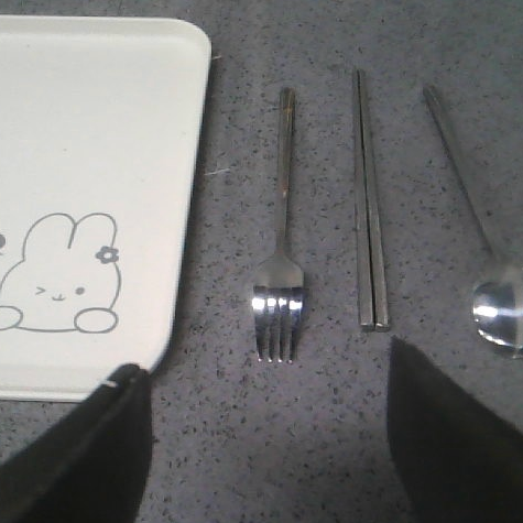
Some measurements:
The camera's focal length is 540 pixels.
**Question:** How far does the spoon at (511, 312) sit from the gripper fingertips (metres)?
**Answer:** The spoon at (511, 312) is located 0.19 metres from the end effector's fingertips.

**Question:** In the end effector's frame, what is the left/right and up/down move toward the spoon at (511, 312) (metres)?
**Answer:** The sideways and vertical offset from the gripper's axis to the spoon at (511, 312) is 0.12 metres right and 0.05 metres down.

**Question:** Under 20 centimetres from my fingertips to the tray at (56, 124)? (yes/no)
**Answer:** No

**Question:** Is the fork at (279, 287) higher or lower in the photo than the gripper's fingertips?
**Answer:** The fork at (279, 287) is higher in the photo.

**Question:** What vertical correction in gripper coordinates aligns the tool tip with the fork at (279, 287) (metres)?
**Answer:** For the arm to point straight at the fork at (279, 287), its up/down shift in the tool frame is 0.04 metres down.

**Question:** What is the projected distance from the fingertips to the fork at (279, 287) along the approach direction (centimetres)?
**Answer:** Along the gripper's pointing direction, the fork at (279, 287) lies ahead of the fingertips by 15 centimetres.

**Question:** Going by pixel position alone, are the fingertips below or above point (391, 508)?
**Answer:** In the photo, the fingertips are above point (391, 508).

